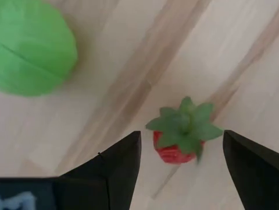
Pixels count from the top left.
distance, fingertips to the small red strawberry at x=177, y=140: 1.5 centimetres
